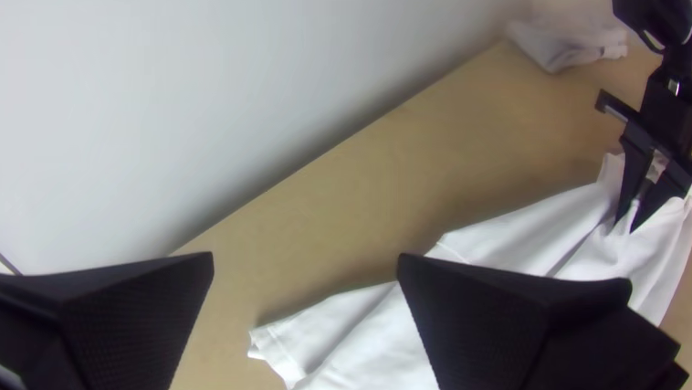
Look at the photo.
Prompt: Say the depth of the spot at pixel (99, 69). Report lengths in mm. Leave out the unit.
Response: 402

Prompt: Say the depth of the spot at pixel (279, 274). Report lengths in mm. Leave out the unit.
Response: 377

Prompt: Say the depth of the spot at pixel (371, 43). Report lengths in mm. Leave out the unit.
Response: 648

Prompt: Say the depth of the spot at pixel (89, 328). Report lengths in mm. Leave out the unit.
Response: 41

Prompt: Say the depth of the spot at pixel (45, 152). Report lengths in mm. Leave out the unit.
Response: 410

